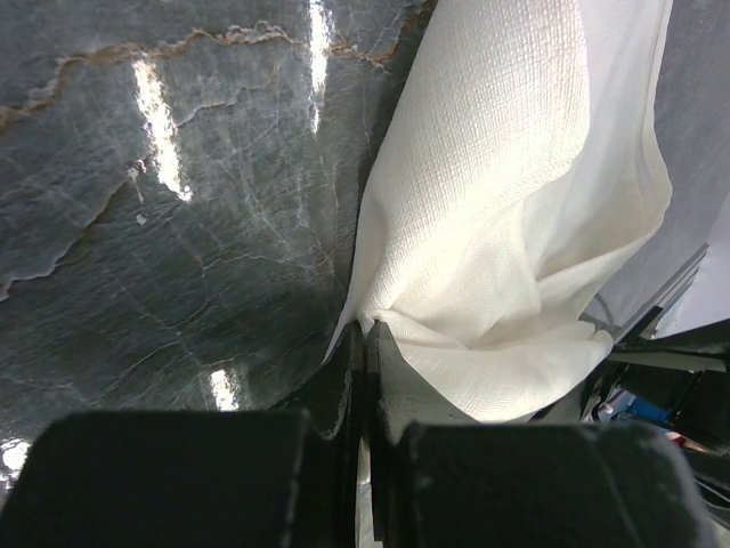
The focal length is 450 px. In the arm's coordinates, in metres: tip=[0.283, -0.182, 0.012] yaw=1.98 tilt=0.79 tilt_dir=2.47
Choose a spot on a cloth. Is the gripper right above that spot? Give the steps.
Cloth: pixel (518, 183)
Spot straight below the gripper: (352, 322)
Offset right in the picture ≈ 0.039 m
Offset up in the picture ≈ 0.048 m
Picture right, in the arm's axes = (cos(yaw), sin(yaw)) = (cos(1.98), sin(1.98)) = (-0.398, 0.917)
Picture up, in the arm's axes = (-sin(yaw), cos(yaw)) = (-0.917, -0.398)
Move = offset right × picture right + offset up × picture up = 0.039 × (-0.398, 0.917) + 0.048 × (-0.917, -0.398) = (-0.060, 0.017) m
Target = tip + move = (0.283, -0.182) + (-0.060, 0.017) = (0.223, -0.165) m
Distance to move = √((-0.060)² + 0.017²) = 0.062 m
Lined up (within 0.02 m)? 0.062 ≥ 0.02, so no
